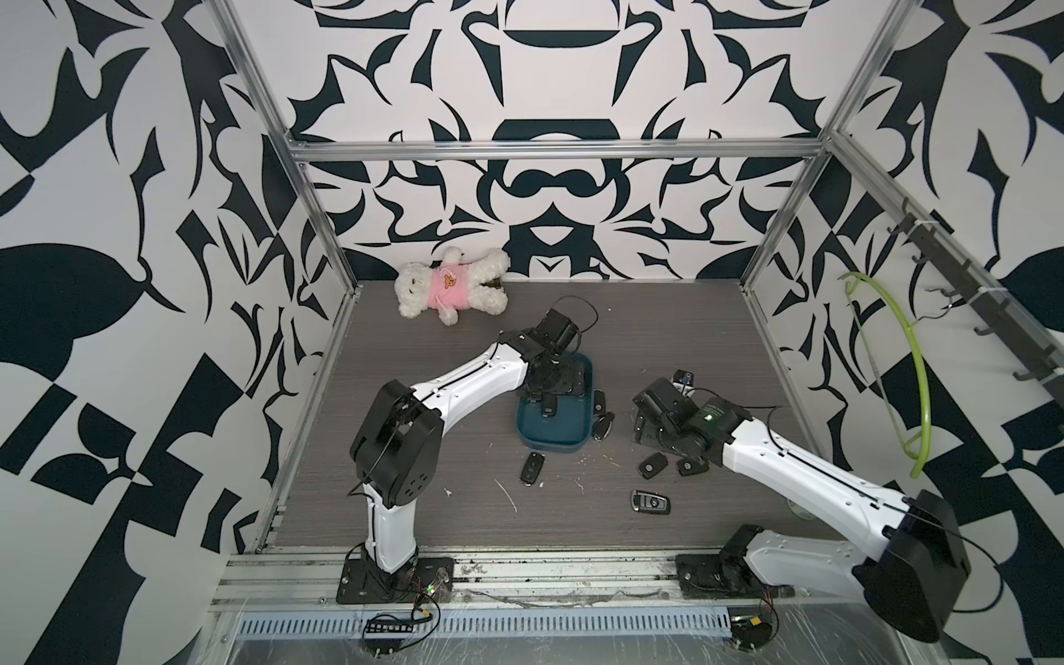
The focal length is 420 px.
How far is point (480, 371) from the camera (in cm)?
57.4
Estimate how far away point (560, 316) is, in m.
0.722
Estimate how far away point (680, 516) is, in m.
0.829
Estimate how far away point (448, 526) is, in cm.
82.2
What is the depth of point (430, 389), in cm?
51.7
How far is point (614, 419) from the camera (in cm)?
95.3
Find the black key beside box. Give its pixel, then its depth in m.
(603, 423), 0.946 m
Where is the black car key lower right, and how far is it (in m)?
(685, 466), 0.873 m
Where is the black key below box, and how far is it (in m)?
(532, 467), 0.868 m
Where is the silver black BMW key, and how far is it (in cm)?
(642, 502), 82.8 cm
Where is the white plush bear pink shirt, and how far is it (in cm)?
(449, 287), 110.1 cm
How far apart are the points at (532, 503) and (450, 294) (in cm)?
54.9
